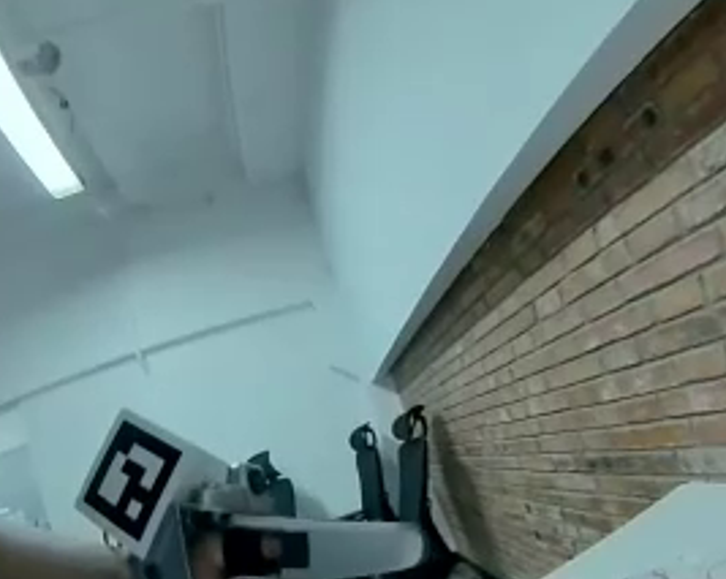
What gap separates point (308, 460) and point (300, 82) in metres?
2.204

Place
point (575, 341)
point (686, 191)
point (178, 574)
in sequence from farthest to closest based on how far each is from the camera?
1. point (575, 341)
2. point (686, 191)
3. point (178, 574)

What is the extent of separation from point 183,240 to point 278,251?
67.7 centimetres

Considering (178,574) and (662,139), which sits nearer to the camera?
(178,574)

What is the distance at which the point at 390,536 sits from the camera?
0.609 feet

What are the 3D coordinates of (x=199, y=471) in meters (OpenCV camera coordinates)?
(-0.090, 0.090, 0.213)

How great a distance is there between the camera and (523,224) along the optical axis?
3.036ft

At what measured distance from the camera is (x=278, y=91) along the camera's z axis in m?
2.438

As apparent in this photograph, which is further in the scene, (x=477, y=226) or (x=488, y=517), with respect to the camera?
(x=488, y=517)

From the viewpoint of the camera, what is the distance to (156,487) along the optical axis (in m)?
0.203

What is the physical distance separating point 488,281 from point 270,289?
2056mm

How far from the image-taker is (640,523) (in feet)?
1.541

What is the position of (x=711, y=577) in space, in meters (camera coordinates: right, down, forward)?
(0.291, 0.257, 0.216)

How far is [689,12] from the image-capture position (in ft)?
1.267

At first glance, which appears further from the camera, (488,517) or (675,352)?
(488,517)

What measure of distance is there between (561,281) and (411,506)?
1394mm

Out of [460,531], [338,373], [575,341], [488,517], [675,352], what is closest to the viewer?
[675,352]

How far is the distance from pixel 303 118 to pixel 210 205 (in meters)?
0.961

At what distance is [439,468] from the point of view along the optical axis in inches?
85.19

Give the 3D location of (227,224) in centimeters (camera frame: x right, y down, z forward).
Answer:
(-96.3, -46.4, 312.6)

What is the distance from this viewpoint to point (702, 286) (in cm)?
46.8

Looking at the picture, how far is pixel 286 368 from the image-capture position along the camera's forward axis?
9.081ft

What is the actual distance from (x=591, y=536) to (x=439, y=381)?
3.334 feet
